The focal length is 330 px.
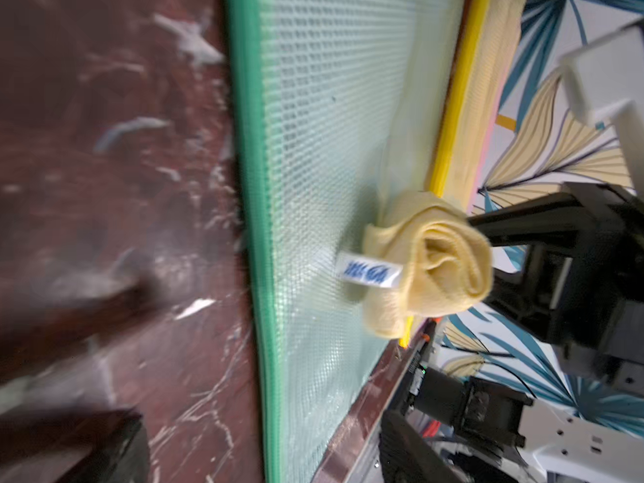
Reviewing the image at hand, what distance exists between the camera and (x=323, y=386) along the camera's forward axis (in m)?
0.211

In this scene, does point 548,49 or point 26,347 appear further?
point 548,49

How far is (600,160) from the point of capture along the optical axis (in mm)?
620

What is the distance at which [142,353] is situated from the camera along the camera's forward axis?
0.082 metres

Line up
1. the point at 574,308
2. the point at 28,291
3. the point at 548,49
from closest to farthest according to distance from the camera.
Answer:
the point at 28,291
the point at 574,308
the point at 548,49

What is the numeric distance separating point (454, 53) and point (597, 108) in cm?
13.3

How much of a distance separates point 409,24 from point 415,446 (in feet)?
0.565

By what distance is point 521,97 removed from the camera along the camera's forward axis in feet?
2.093

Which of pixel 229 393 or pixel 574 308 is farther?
pixel 574 308

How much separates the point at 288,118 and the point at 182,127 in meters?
0.041

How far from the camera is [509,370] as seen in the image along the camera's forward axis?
0.816 m

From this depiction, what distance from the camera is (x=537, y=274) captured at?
202mm

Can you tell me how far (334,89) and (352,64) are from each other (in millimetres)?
15

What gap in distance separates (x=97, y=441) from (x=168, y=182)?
0.215 ft

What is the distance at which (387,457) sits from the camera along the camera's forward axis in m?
0.094

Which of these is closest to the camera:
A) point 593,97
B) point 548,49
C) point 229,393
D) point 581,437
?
point 229,393

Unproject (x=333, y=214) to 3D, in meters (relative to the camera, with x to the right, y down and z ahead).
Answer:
(0.004, -0.012, 0.156)

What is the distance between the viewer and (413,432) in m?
0.088

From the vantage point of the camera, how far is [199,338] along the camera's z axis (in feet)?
0.331

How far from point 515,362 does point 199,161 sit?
882 millimetres

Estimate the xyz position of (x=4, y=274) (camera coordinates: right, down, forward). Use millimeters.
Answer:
(-58, 6, 50)

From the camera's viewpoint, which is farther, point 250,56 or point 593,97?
point 593,97

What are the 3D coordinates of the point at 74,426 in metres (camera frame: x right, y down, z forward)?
(-0.059, 0.042, 0.070)
